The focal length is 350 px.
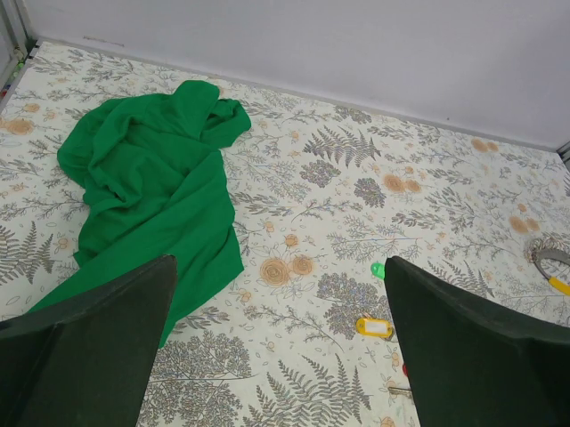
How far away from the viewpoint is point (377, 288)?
0.483 meters

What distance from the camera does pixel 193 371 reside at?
363mm

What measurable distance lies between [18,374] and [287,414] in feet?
1.175

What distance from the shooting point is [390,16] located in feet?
1.848

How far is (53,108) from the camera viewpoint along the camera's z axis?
0.485 m

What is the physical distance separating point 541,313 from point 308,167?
44.0cm

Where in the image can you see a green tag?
(378, 269)

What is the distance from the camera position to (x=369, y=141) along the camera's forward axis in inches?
25.53

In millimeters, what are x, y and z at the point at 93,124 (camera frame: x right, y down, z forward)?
(-261, -127, 463)

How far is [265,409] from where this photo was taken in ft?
1.193

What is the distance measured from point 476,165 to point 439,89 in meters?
0.173

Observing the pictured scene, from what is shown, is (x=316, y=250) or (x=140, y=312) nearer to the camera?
(x=140, y=312)

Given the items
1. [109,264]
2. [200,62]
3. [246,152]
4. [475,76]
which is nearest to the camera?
[109,264]

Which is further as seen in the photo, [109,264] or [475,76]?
[475,76]

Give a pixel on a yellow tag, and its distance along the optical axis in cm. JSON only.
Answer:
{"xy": [373, 327], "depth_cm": 44.4}

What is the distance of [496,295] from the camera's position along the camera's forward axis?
53.9 centimetres

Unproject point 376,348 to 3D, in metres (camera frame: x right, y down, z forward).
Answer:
(0.112, 0.164, 0.435)

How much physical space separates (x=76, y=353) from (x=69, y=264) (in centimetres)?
36.0

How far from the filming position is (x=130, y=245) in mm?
369
